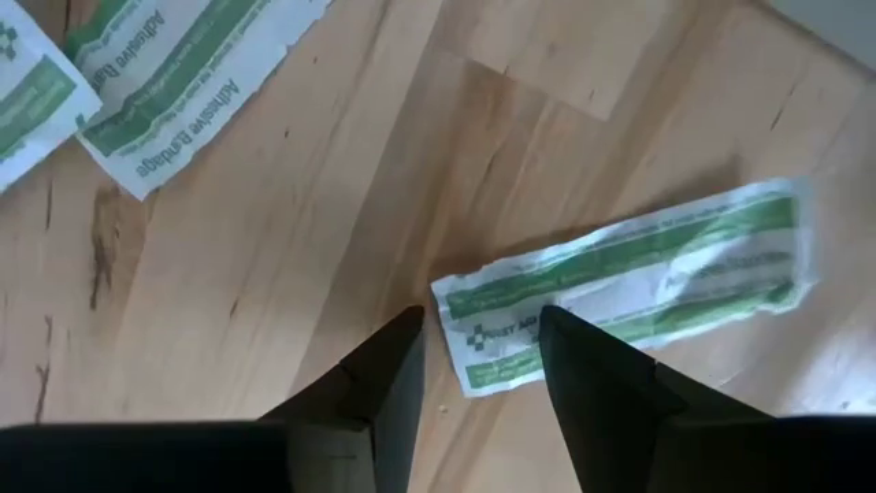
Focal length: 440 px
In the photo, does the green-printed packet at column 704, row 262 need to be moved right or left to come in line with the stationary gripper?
Left
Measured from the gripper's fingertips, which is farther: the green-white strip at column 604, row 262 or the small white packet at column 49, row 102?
The small white packet
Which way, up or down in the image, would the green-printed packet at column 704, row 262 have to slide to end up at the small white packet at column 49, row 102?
Up
